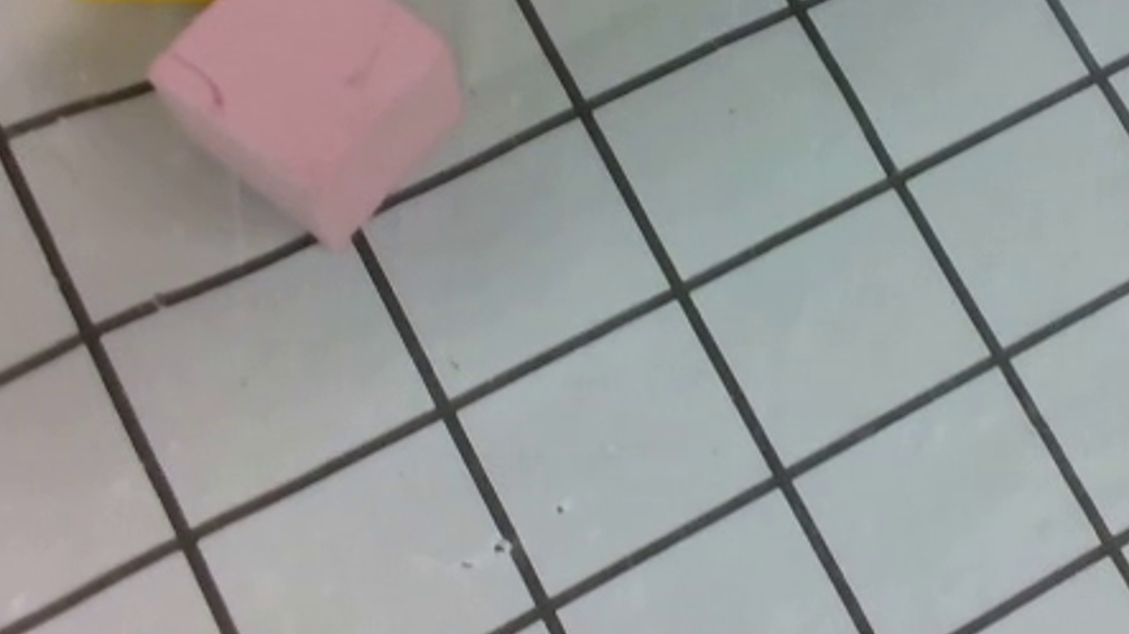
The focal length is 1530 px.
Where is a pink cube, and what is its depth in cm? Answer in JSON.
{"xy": [314, 82], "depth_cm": 25.6}
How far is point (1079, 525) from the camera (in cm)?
28.6
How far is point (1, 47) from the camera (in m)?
0.28
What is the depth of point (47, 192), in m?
0.28
